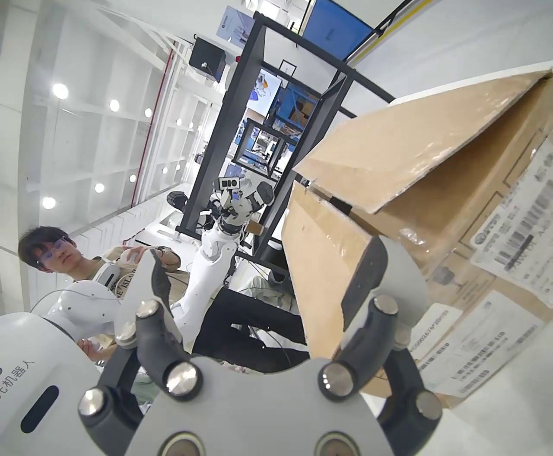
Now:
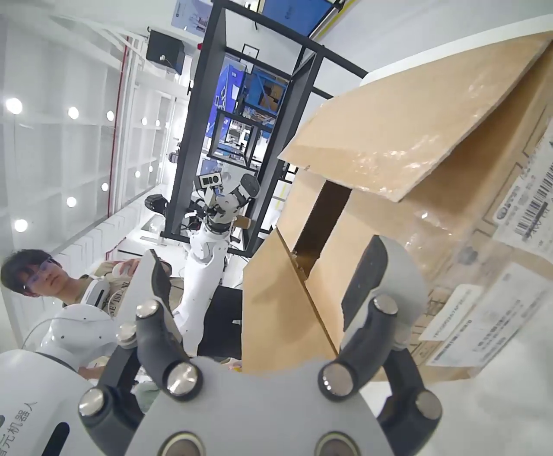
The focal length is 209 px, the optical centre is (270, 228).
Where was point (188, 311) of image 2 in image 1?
[189, 304]
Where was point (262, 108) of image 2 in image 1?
[292, 122]
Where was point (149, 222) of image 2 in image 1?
[168, 217]
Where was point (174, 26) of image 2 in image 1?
[219, 37]
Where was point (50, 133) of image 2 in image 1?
[91, 121]
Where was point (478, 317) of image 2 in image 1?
[456, 342]
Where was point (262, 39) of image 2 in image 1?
[300, 58]
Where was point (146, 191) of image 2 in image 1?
[170, 187]
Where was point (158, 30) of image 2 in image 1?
[203, 38]
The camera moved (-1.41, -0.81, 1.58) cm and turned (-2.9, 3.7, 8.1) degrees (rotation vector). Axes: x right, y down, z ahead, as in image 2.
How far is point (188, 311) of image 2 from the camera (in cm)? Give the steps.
Match in image 1: (189, 304)
Lens distortion: small
Corrected for the turn = (189, 304) rotated by (2.9, -3.7, -8.1) degrees = (186, 306)
Shift in y = 306 - 311 = -5 px, too small to triangulate
Depth: about 65.6 cm
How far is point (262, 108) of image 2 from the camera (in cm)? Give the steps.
Match in image 1: (292, 122)
Lens distortion: small
Corrected for the turn = (292, 122) rotated by (2.9, -3.7, -8.1) degrees = (263, 107)
Shift in x = 263 - 262 = 1 px, too small to triangulate
Depth: about 291.1 cm
